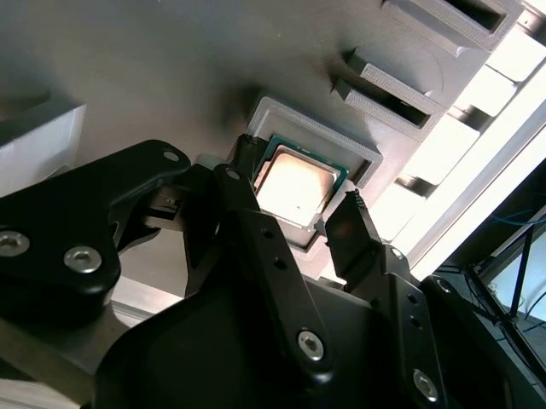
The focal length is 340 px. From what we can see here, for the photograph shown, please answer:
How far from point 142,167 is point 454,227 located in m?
0.16

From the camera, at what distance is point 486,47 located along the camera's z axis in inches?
4.30

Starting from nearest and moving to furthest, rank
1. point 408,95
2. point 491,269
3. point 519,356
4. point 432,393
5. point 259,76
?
point 432,393, point 408,95, point 259,76, point 519,356, point 491,269

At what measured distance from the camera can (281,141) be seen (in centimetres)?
14.0

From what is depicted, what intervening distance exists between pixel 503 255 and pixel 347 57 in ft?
4.09

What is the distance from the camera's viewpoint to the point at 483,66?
0.461ft

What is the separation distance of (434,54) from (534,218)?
38.28 inches

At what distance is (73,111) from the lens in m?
0.14

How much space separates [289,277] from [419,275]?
150 mm

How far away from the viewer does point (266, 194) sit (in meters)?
0.15

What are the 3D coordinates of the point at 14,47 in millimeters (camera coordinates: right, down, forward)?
(-103, -62, 134)

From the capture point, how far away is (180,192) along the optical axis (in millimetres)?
107

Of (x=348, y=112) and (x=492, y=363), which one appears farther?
(x=348, y=112)

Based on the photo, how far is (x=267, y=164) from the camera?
14.4 cm

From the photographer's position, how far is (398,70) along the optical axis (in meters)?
0.14

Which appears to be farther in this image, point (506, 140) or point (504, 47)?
point (506, 140)

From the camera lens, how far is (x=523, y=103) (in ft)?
0.49

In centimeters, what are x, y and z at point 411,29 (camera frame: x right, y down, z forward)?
(5.3, -6.7, 12.8)

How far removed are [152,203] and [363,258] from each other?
0.247 ft

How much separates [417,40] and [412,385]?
121 mm

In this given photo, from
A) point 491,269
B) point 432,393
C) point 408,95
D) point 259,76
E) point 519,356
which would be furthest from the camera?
point 491,269

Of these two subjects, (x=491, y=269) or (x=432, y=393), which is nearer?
(x=432, y=393)

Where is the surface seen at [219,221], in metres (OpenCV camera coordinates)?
(-0.015, 0.005, 0.098)
